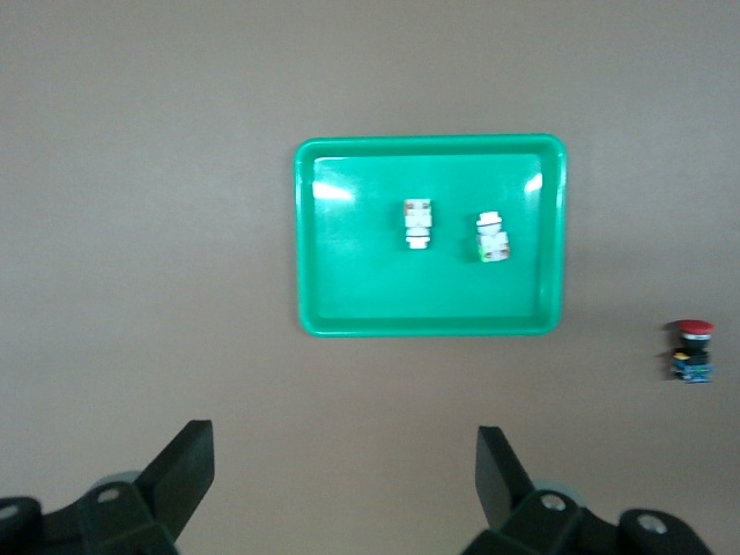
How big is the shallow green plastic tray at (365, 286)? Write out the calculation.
Real size ≈ 33.6 cm
Opposite edges: (298, 237), (564, 234)
Size in pixels = √((564 − 298)² + (237 − 234)²) = 266 px
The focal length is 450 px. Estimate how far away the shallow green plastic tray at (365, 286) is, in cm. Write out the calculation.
Depth = focal length × real size ÷ size in pixels = 450 × 33.6 ÷ 266 = 56.8 cm
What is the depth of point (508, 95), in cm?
56.4
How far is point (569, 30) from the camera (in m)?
0.550
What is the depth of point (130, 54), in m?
0.566
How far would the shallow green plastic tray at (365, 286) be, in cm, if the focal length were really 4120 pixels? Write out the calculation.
Depth = focal length × real size ÷ size in pixels = 4120 × 33.6 ÷ 266 = 520.4 cm
